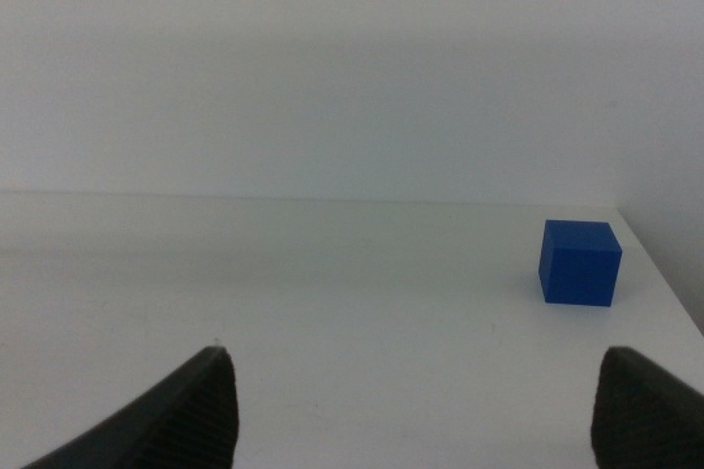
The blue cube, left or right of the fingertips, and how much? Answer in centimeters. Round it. 14 to the right
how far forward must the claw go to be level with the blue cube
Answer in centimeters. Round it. 32
